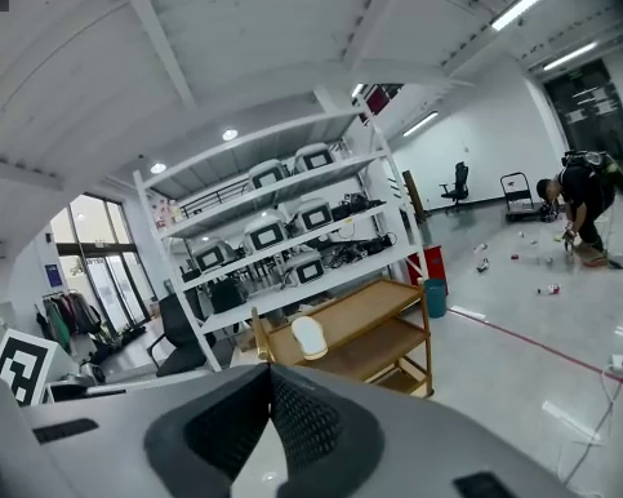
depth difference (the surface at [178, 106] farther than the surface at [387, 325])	0.56 meters
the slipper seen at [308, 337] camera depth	0.66 meters
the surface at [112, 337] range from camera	2.80 meters
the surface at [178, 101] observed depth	1.49 meters
